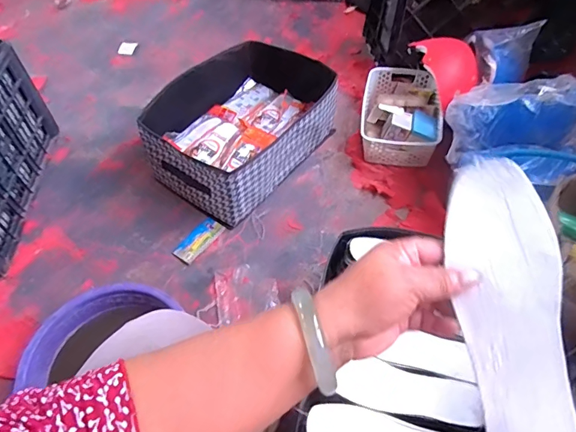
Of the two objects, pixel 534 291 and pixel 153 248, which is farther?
pixel 153 248

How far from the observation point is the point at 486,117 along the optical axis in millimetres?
866

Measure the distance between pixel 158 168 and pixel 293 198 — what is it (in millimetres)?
337

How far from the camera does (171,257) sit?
3.178ft

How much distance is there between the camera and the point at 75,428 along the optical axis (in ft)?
0.886

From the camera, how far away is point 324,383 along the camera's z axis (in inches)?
11.64

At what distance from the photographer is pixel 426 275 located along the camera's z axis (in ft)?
0.995

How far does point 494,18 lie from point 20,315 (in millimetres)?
1416

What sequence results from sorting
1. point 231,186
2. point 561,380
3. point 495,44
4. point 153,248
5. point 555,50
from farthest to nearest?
1. point 555,50
2. point 495,44
3. point 153,248
4. point 231,186
5. point 561,380

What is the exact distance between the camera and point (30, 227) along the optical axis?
3.431ft

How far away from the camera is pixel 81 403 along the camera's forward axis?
0.278m

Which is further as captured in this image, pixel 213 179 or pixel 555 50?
pixel 555 50

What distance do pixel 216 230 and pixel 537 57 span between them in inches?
44.96

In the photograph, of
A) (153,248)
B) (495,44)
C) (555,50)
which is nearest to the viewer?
(153,248)

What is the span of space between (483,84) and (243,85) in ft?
2.016

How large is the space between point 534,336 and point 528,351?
11mm

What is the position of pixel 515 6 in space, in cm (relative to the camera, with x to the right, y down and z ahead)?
(63.3, -58.4, 122.1)

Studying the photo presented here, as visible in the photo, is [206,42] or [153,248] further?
[206,42]

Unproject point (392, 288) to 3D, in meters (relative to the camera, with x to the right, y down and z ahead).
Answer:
(0.070, 0.049, 0.293)

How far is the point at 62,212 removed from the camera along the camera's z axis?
1.086 m

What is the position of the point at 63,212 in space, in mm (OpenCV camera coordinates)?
(-569, -9, 1086)

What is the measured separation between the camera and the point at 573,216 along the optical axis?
0.778 m

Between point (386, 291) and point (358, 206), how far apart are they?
30.07 inches
